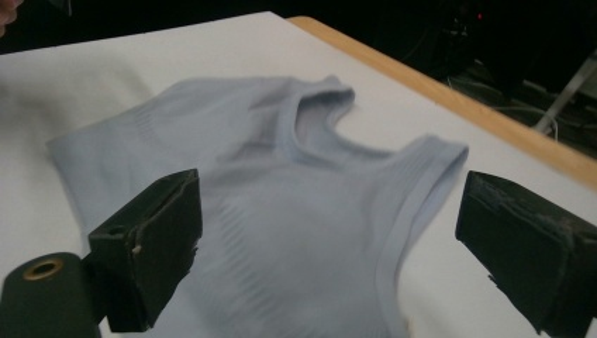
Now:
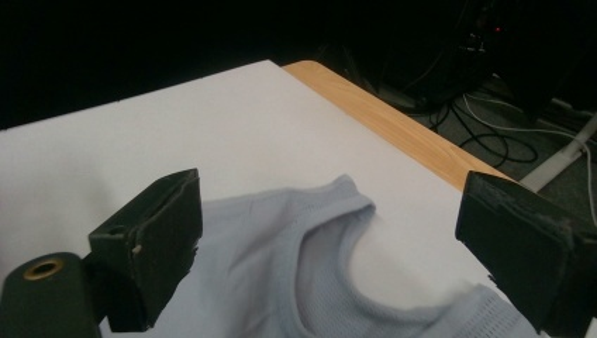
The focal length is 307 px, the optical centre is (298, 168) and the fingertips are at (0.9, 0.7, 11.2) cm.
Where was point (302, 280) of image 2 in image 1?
[299, 130]
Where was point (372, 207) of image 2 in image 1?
[352, 94]
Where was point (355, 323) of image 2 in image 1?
[338, 153]
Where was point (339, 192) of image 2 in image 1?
[326, 82]
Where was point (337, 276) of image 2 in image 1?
[325, 130]
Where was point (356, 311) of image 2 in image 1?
[339, 147]
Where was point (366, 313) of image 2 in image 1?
[346, 148]
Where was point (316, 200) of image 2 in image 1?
[309, 84]
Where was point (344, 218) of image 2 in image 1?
[330, 102]
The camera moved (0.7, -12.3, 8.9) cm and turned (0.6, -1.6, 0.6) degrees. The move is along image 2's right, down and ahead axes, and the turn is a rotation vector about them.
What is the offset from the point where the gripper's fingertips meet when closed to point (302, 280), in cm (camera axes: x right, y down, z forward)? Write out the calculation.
Same point in image 1: (299, 130)
Lens distortion: small
Corrected for the turn = (299, 130) rotated by (-0.6, 1.6, -0.6) degrees = (307, 133)
Disparity in y = 133 − 280 = -147 px
Pixels from centre = 133 − 168 = -35 px
Depth = (focal length × move down − pixels from centre × move ahead) / disparity = (307 × (-12.3) − (-35) × 8.9) / (-147) = (-3776.1 − (-311.5)) / (-147) = -3464.6 / (-147) = 23.6 cm
Right of the camera = (x − centre x) × depth / focal length = (302 − 298) × 23.6 / 307 = 0.3 cm
Down from the camera = (y − centre y) × depth / focal length = (280 − 168) × 23.6 / 307 = 8.6 cm
From the fingertips = (right, down, depth) − fingertips = (0.3, 8.6, 23.6) − (0.9, 0.7, 11.2) = (-0.6, 7.9, 12.4) cm
If I closed now, would that point be between the fingertips? no
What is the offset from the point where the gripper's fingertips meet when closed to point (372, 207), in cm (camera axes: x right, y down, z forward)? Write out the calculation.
Same point in image 1: (352, 94)
Lens distortion: small
Corrected for the turn = (352, 94) rotated by (-0.6, 1.6, -0.6) degrees = (360, 96)
Disparity in y = 96 − 207 = -111 px
Pixels from centre = 96 − 168 = -72 px
Depth = (focal length × move down − pixels from centre × move ahead) / disparity = (307 × (-12.3) − (-72) × 8.9) / (-111) = (-3776.1 − (-640.8)) / (-111) = -3135.3 / (-111) = 28.2 cm
Right of the camera = (x − centre x) × depth / focal length = (372 − 298) × 28.2 / 307 = 6.8 cm
Down from the camera = (y − centre y) × depth / focal length = (207 − 168) × 28.2 / 307 = 3.6 cm
From the fingertips = (right, down, depth) − fingertips = (6.8, 3.6, 28.2) − (0.9, 0.7, 11.2) = (5.9, 2.9, 17.0) cm
If I closed now, would that point be between the fingertips? no
